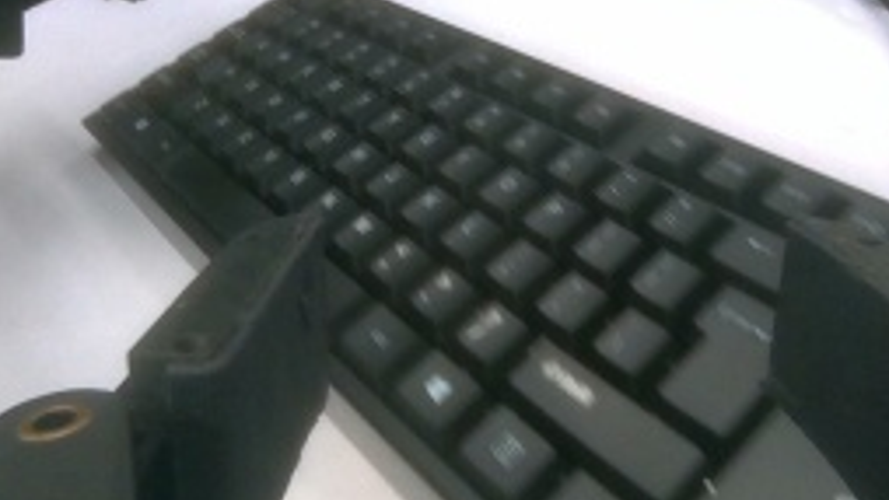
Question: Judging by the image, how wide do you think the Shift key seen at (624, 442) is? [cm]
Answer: 1.6 cm

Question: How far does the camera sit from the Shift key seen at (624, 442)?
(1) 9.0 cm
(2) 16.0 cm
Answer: (2)

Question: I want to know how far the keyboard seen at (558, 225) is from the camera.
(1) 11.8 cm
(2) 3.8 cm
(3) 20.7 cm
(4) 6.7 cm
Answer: (3)

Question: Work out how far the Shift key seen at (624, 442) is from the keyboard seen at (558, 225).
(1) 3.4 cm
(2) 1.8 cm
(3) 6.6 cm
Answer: (3)

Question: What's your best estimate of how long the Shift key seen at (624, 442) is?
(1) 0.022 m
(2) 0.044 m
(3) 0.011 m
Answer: (2)

